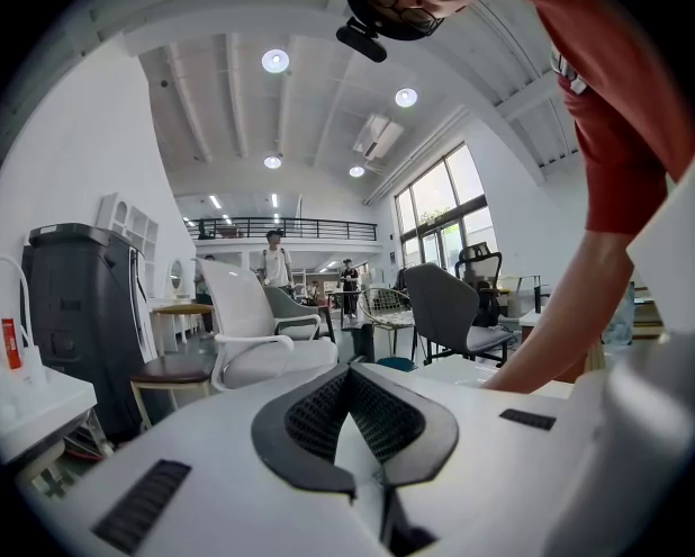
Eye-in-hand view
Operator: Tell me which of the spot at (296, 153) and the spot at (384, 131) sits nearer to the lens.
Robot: the spot at (384, 131)
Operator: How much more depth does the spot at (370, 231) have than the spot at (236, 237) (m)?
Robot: approx. 1.67 m
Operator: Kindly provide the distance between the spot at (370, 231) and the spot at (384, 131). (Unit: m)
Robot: approx. 3.59 m
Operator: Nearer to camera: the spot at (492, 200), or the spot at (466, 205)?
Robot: the spot at (492, 200)
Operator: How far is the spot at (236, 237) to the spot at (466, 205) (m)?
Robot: approx. 6.73 m
